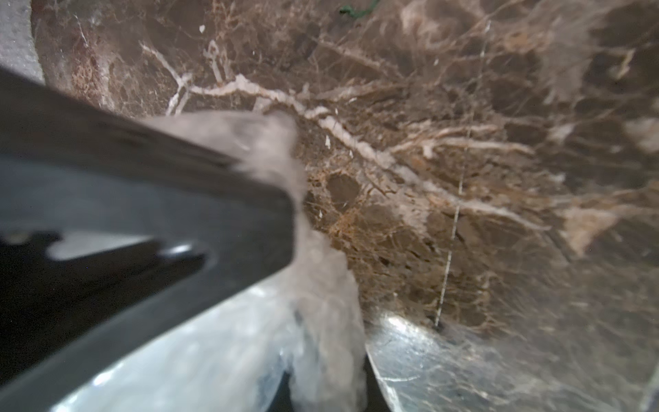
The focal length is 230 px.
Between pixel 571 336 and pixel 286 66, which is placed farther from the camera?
pixel 286 66

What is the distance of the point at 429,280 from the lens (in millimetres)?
98

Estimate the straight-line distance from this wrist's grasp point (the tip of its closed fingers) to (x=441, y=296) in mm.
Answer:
49

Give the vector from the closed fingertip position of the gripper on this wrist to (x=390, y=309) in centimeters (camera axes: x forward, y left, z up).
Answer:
(1.2, -2.8, 0.5)

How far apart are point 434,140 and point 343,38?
0.055 meters

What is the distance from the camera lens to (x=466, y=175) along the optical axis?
8.7cm

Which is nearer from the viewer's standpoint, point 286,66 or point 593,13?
point 593,13

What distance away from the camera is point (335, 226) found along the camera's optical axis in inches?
4.41

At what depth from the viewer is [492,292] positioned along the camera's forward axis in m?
0.089

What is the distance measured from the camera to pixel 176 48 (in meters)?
0.136

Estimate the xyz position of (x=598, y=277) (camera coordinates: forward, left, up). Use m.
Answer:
(0.076, -0.090, -0.023)

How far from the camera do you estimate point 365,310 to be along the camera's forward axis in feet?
0.368

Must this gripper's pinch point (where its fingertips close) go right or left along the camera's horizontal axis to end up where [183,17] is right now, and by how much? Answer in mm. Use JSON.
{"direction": "left", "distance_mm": 83}

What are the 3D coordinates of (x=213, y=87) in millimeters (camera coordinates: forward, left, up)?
(129, 64, 62)

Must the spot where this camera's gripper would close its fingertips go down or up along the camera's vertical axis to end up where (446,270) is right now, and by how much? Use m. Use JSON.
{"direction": "up", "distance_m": 0.026}

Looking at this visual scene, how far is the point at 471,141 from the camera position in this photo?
0.278 ft

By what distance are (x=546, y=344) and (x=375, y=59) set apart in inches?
4.74

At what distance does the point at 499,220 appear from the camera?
0.085 meters

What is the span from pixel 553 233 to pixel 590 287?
0.020 metres

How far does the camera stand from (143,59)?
0.149 m

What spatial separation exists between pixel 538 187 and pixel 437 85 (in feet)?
0.159

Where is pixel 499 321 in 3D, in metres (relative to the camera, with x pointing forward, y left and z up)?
(0.090, -0.067, -0.042)

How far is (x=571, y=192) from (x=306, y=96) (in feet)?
0.345

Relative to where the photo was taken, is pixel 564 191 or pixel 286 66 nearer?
pixel 564 191

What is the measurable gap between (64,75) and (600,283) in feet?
1.155
